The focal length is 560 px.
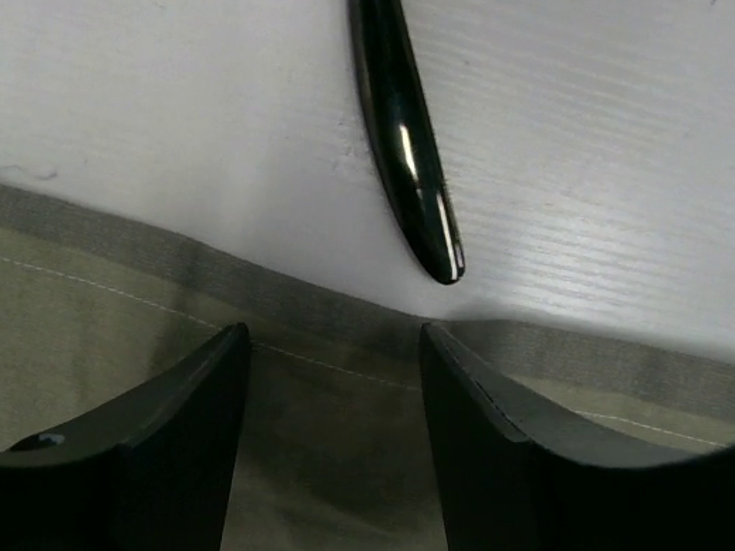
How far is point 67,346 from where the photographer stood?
0.494 feet

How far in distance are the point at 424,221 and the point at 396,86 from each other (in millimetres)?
36

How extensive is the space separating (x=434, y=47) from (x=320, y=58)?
0.03 metres

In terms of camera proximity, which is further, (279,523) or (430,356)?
(279,523)

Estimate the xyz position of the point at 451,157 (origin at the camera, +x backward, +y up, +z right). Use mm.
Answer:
(-153, 32, 23)

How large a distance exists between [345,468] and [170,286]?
2.76 inches

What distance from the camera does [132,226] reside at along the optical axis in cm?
15.0

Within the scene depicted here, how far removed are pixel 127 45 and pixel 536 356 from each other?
0.458ft

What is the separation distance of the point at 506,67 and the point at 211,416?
0.383 feet

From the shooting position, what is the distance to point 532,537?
0.06m

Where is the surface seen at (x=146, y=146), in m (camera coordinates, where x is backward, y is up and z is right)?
(-0.151, 0.036, -0.062)

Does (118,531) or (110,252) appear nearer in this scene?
(118,531)

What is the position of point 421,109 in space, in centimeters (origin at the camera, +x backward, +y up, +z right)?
(-14.7, 4.4, 1.4)

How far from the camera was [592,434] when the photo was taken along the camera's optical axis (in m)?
0.08

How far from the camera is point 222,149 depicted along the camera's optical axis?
0.497ft

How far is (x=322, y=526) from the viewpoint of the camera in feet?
0.51

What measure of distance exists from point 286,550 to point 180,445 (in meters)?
0.09

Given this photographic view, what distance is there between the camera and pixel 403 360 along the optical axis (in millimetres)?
154

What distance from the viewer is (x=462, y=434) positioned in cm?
9.6

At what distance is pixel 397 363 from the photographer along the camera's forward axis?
0.15m

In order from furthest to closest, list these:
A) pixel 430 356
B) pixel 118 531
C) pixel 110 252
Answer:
pixel 110 252, pixel 430 356, pixel 118 531

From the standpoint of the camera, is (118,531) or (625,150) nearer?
(118,531)

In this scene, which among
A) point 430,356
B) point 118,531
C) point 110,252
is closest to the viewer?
point 118,531
